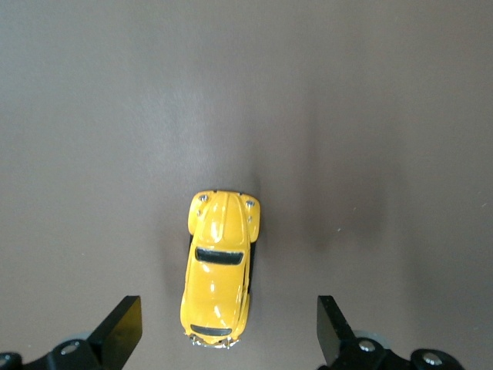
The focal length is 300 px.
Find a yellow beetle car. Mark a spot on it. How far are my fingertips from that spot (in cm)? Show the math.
Where the fingertips would meet: at (230, 301), depth ~ 16.4 cm
Yellow beetle car: at (223, 217), depth ~ 17.9 cm
Forward = object depth - fingertip depth = 17.9 - 16.4 = 1.5 cm
Right of the fingertips ~ -0.5 cm
Down from the fingertips ~ -4.5 cm
Distance = sqrt(forward**2 + right**2 + down**2) = sqrt(1.5**2 + (-0.5)**2 + (-4.5)**2) = 4.8 cm
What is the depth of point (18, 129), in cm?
20.7
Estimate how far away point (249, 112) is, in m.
0.207
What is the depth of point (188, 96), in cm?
20.6
